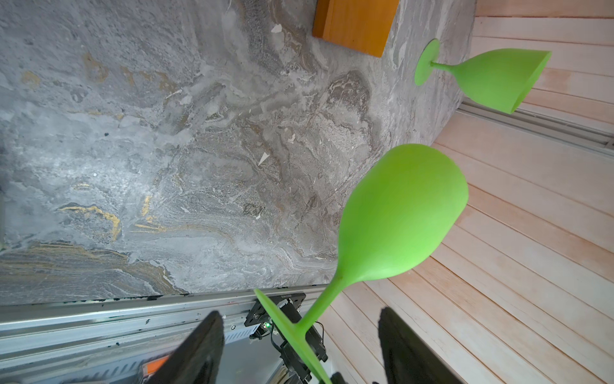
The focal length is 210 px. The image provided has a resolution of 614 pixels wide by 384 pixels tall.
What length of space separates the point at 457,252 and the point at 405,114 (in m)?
0.430

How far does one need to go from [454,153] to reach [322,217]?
0.528 meters

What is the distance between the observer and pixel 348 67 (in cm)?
29.6

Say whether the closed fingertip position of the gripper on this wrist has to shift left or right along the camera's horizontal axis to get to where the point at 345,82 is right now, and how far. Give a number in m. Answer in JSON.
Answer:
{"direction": "right", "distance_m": 0.062}

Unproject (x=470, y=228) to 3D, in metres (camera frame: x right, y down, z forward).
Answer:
(0.494, 0.088, 0.627)

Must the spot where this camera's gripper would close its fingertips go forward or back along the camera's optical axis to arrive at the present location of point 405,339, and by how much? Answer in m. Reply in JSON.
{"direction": "back", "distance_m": 0.022}

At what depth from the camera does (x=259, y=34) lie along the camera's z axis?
0.667 feet

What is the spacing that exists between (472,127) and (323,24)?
687 millimetres

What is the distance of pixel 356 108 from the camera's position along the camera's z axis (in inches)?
13.83

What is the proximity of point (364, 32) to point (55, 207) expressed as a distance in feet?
1.121

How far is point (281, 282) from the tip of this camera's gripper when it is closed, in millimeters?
412

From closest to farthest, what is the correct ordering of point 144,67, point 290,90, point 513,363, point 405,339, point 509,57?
point 405,339, point 144,67, point 290,90, point 509,57, point 513,363

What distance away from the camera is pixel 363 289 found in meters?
0.740

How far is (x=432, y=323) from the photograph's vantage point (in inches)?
24.68

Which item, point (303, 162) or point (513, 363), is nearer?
point (303, 162)

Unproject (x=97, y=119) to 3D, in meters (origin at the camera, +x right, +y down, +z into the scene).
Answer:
(-0.153, -0.055, 0.161)

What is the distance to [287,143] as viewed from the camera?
293mm

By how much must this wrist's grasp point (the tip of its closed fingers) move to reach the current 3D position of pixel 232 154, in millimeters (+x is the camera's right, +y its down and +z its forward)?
(-80, -95, 153)

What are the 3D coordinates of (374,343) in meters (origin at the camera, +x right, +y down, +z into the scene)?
(0.236, 0.441, 0.690)

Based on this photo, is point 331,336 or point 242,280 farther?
point 331,336

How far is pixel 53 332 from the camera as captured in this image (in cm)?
21.9

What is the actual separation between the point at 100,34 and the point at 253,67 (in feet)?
0.372

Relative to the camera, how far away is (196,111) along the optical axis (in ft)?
0.664

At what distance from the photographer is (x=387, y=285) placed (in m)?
0.705

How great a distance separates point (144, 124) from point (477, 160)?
817 millimetres

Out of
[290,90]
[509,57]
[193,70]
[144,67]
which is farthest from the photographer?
[509,57]

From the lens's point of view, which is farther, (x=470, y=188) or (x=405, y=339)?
(x=470, y=188)
